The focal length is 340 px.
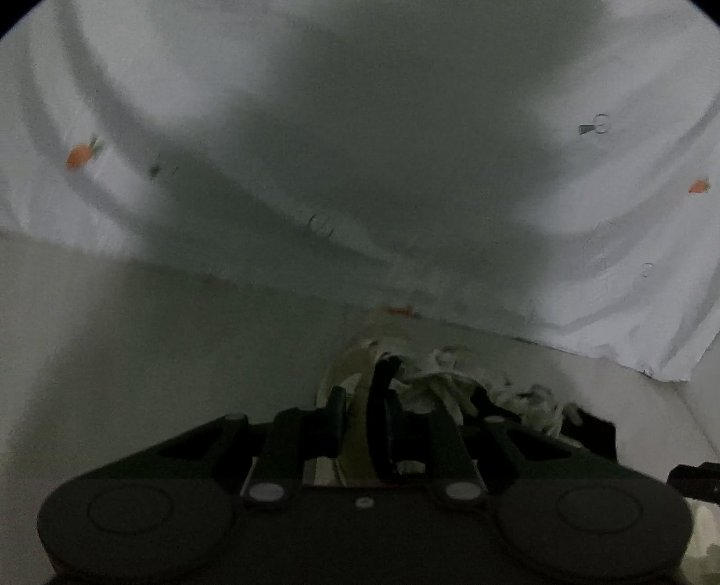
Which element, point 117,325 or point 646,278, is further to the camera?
point 646,278

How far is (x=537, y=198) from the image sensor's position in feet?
1.170

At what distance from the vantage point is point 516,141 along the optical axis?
315 millimetres

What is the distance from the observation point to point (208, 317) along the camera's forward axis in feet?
1.043

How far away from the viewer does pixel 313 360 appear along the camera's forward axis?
1.040 ft

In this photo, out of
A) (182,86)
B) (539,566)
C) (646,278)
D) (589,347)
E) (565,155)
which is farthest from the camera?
(589,347)

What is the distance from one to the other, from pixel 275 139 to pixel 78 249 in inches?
12.13

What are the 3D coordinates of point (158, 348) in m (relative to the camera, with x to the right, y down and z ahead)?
(-0.189, 0.039, 0.263)

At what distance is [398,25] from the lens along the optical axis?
23.8 cm

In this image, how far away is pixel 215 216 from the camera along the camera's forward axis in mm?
342

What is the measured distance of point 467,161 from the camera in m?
0.331

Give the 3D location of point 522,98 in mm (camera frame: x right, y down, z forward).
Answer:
(173, -226, 283)

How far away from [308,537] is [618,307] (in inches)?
24.05

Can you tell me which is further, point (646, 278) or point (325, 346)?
point (646, 278)

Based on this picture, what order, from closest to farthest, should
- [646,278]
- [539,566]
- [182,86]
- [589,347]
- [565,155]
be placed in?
[539,566], [182,86], [565,155], [646,278], [589,347]

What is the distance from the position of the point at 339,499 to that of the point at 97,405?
251 millimetres

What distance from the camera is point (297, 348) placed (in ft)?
1.064

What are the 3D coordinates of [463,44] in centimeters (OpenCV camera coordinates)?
(10.1, -26.3, 24.9)

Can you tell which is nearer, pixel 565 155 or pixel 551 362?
pixel 565 155

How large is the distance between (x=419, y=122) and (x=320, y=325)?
9.55 inches

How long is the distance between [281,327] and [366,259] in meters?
0.132

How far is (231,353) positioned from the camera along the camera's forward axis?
29.1cm

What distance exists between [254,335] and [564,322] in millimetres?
464
